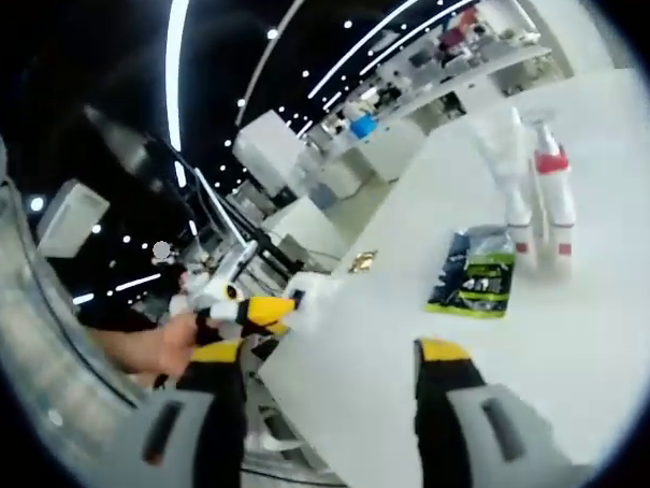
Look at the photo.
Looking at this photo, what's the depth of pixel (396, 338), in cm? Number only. 27.8
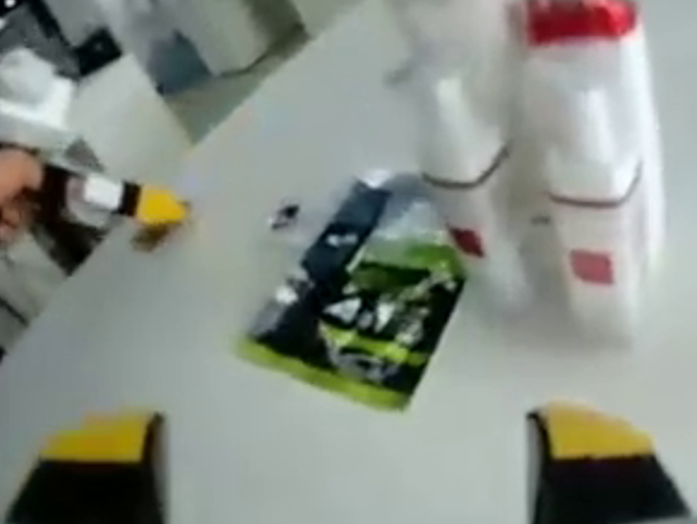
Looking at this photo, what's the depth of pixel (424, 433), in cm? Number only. 20.5
